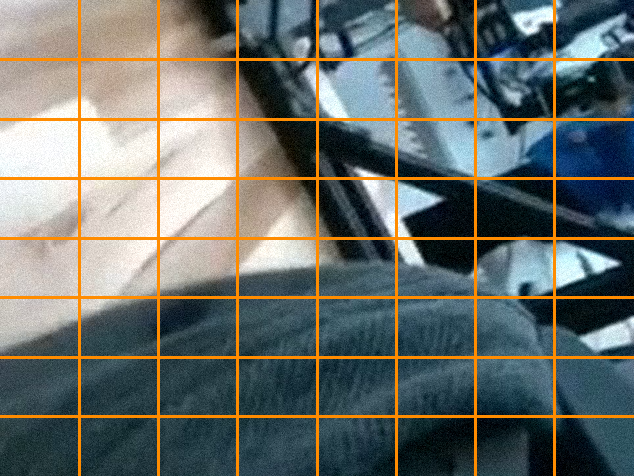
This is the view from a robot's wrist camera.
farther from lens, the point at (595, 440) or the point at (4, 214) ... point at (4, 214)
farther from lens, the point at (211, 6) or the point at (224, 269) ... point at (211, 6)
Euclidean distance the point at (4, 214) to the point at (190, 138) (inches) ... 7.7
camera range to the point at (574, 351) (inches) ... 3.6
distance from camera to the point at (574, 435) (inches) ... 2.9
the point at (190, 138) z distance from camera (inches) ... 22.8
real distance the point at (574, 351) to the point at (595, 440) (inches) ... 0.9
